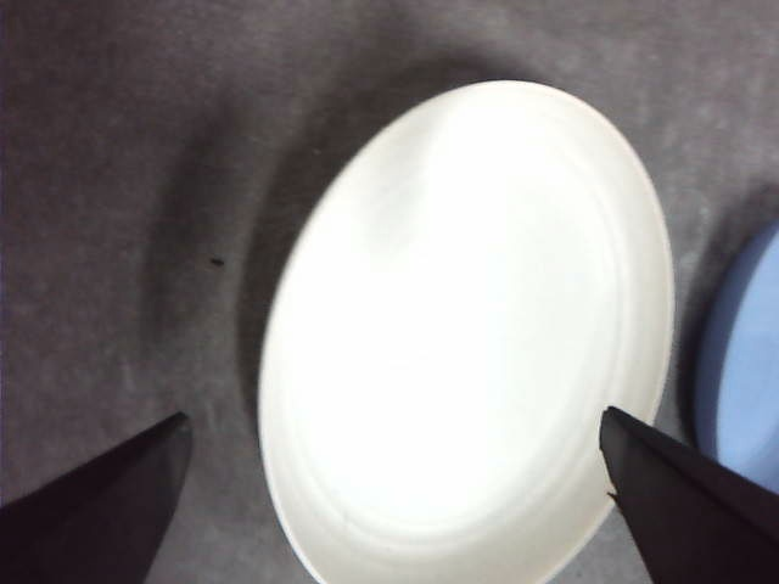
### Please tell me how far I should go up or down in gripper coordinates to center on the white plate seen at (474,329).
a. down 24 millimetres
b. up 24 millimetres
a

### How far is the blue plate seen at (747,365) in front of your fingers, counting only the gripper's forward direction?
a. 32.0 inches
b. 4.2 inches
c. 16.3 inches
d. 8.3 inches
d

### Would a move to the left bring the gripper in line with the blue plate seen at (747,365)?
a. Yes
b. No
b

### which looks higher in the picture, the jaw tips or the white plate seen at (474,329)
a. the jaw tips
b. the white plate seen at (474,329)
b

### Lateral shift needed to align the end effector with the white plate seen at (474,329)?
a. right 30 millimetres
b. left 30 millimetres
a

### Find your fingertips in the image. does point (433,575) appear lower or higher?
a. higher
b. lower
b

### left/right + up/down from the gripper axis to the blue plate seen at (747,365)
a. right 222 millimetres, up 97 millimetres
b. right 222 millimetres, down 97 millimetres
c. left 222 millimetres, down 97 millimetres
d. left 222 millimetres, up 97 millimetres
b

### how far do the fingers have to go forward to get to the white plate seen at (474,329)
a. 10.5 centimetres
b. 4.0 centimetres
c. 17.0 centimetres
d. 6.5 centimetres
a

